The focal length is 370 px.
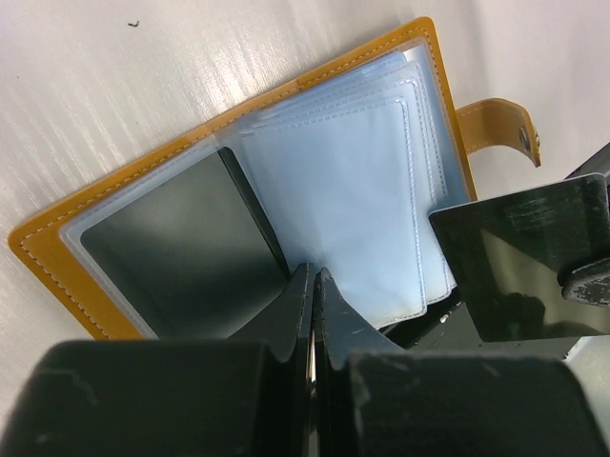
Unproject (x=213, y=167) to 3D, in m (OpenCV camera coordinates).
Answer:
(-0.032, -0.021, 0.123)

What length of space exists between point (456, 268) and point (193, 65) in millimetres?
122

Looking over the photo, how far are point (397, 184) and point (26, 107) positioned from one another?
0.116 metres

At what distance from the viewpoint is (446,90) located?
0.145 metres

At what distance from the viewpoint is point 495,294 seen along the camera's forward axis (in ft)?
0.501

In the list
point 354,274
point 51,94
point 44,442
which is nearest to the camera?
point 44,442

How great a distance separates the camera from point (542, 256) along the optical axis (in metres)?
0.134

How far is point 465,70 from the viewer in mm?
175

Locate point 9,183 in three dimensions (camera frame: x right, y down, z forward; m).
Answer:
(-0.084, -0.013, 0.103)

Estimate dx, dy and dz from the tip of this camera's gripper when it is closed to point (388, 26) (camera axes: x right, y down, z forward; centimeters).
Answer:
(3.1, -10.2, 0.1)

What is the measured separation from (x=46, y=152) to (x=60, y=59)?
0.086 feet

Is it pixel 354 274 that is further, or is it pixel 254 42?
pixel 354 274

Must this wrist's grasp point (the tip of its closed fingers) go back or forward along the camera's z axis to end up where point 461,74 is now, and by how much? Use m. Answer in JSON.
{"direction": "forward", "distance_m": 0.025}

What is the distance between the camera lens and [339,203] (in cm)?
13.3

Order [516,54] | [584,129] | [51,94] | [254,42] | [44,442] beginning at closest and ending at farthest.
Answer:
[44,442]
[51,94]
[254,42]
[516,54]
[584,129]

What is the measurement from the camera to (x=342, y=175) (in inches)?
5.08

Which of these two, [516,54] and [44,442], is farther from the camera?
[516,54]

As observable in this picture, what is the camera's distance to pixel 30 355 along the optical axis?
11.5cm

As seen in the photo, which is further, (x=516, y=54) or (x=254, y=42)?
(x=516, y=54)

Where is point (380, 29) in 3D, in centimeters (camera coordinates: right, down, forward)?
(2.8, -8.0, 14.8)

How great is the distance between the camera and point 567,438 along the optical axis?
1.13 inches

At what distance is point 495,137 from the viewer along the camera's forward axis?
0.519 feet

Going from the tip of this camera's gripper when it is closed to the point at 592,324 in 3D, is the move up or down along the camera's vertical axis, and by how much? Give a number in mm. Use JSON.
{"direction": "down", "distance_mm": 19}

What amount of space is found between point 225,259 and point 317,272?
0.118 feet

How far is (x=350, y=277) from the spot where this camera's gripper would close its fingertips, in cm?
1.5

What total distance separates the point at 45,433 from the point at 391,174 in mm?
121

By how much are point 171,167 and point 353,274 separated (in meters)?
0.079
